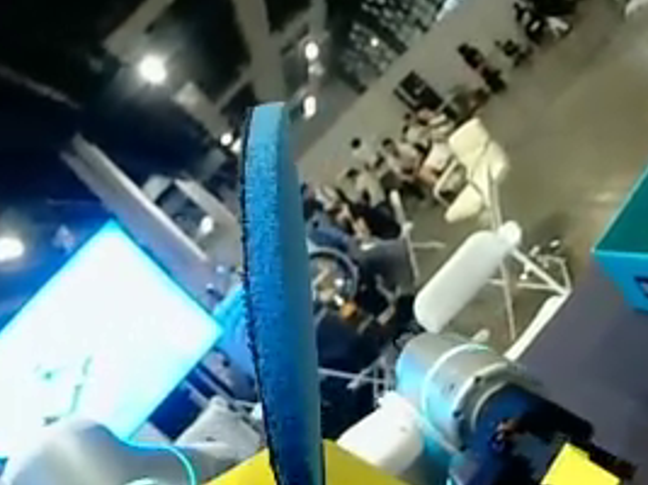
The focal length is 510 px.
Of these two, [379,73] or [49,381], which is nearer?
[49,381]

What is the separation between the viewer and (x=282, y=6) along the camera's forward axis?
7026mm

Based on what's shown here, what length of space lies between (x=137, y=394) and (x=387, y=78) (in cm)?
610.3

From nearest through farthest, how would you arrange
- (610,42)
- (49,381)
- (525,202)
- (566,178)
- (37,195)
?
(49,381) → (566,178) → (525,202) → (610,42) → (37,195)

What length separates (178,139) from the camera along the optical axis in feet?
23.45

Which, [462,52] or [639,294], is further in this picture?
[462,52]

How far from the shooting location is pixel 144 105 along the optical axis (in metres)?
6.47

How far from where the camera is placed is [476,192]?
9.759ft

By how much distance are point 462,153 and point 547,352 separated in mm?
2332

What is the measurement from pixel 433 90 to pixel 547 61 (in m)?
1.77

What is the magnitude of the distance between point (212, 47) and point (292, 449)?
7.37 meters

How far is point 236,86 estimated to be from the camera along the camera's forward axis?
7.26 metres

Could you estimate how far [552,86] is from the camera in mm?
5742

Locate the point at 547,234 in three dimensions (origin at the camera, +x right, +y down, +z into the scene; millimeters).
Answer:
(1550, -66, 3313)

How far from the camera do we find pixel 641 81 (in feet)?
12.02

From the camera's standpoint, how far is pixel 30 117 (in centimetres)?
515.7

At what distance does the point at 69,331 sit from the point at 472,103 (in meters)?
6.47

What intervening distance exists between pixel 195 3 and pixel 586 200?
5.25 metres

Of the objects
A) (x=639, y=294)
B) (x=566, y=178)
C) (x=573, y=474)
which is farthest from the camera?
(x=566, y=178)

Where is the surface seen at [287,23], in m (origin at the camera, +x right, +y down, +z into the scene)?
(-0.527, -3.299, 7.163)

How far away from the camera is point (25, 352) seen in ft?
5.52

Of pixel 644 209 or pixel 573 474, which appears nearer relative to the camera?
pixel 573 474

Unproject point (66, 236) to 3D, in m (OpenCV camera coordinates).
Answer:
(-3.399, -0.097, 6.165)
